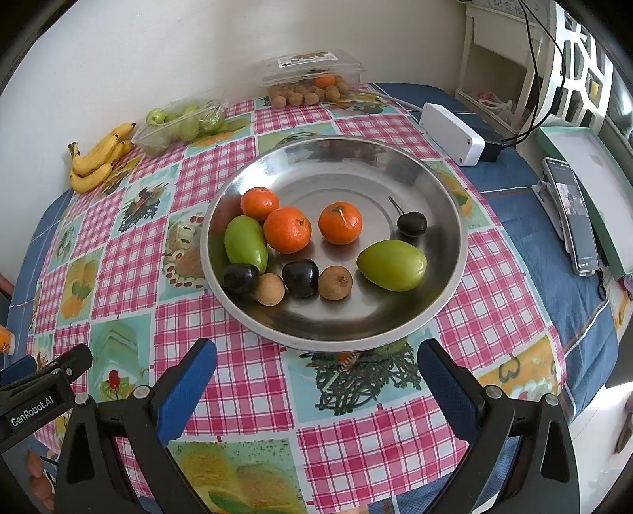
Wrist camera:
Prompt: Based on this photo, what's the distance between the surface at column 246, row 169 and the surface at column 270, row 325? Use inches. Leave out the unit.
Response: 6.5

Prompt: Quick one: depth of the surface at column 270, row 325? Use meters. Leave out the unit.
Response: 0.156

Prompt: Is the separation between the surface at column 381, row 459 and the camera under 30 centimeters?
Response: Yes

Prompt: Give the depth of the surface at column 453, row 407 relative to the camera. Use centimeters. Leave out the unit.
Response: 6.7

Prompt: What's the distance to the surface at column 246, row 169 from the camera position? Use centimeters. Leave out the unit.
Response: 22.9

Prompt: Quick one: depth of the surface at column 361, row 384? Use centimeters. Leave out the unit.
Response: 15.5

